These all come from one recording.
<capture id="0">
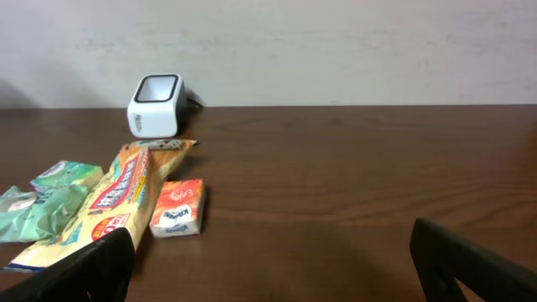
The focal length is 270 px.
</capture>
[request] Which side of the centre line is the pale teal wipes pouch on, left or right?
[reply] left
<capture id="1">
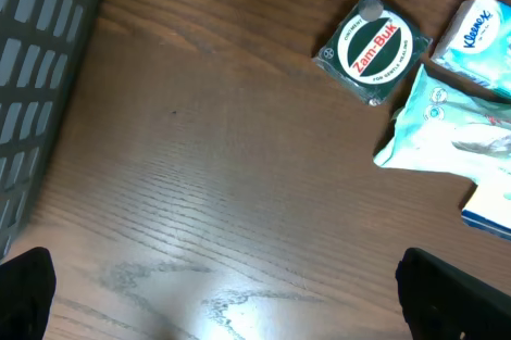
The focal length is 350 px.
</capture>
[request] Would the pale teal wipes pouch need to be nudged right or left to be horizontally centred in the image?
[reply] left
